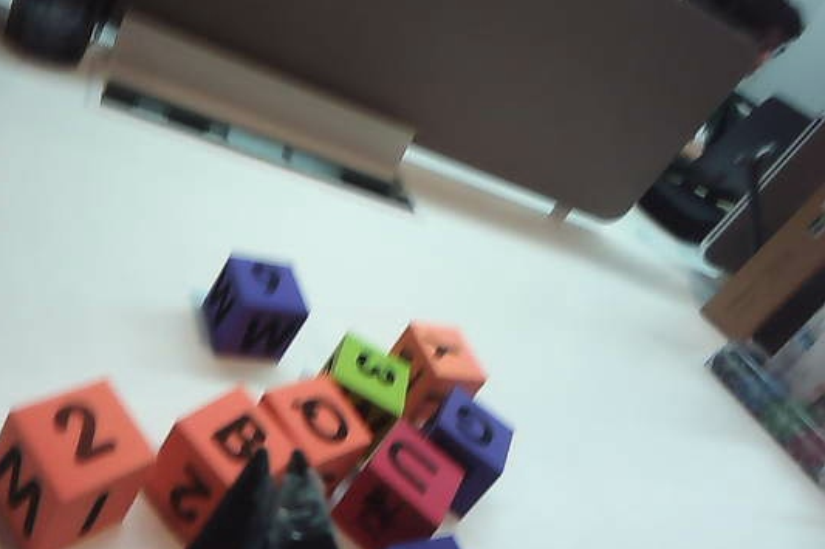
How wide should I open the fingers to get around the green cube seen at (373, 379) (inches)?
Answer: 2.5 in.
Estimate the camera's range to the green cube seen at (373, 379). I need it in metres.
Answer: 0.461 m.
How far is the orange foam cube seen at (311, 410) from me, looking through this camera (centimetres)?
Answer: 41.0 cm.
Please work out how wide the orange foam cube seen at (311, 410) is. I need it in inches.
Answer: 2.3 in.
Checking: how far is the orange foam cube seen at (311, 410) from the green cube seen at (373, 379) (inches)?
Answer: 2.5 in.
